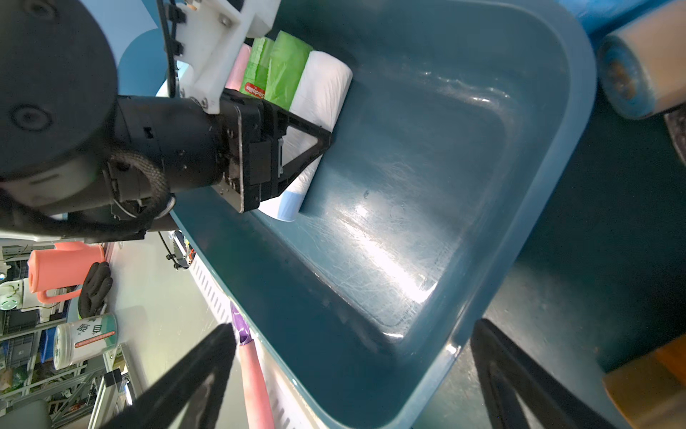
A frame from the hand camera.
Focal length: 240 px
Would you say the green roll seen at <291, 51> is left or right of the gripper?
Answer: left
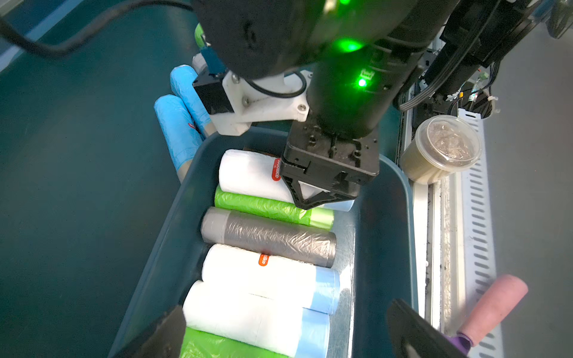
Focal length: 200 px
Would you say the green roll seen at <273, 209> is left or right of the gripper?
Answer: left
